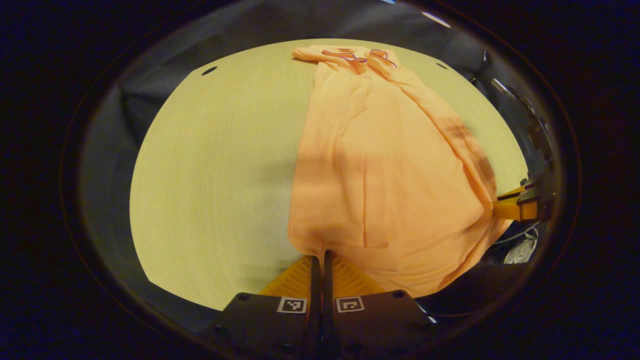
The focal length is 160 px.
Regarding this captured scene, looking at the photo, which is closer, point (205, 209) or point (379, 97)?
point (205, 209)

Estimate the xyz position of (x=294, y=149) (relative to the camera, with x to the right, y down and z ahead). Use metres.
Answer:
(-0.028, -0.043, 0.171)

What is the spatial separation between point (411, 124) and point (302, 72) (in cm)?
22.8

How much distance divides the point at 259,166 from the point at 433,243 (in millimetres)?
218

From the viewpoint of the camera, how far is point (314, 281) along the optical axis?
9.0 cm

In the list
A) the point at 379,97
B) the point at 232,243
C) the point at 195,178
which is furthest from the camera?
the point at 379,97

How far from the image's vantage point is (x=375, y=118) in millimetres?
179

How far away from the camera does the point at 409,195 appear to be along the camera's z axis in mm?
147

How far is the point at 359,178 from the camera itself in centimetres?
15.4

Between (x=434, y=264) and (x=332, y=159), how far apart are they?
0.181 m

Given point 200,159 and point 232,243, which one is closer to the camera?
point 232,243

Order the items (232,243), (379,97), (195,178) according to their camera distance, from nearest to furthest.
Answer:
1. (232,243)
2. (195,178)
3. (379,97)

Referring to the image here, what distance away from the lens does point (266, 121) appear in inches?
7.43

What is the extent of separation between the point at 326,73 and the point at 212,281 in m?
0.389

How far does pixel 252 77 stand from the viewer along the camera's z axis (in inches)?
9.59

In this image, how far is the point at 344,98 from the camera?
19.2cm

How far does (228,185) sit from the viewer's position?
6.23 inches

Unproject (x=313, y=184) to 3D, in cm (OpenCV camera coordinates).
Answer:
(-0.6, 0.2, 15.5)

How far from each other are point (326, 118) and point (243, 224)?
6.49 inches

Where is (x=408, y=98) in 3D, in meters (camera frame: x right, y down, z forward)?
(0.147, -0.158, 0.198)

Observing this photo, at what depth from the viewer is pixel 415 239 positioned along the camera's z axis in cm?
13.4

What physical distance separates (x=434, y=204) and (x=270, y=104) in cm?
26.2
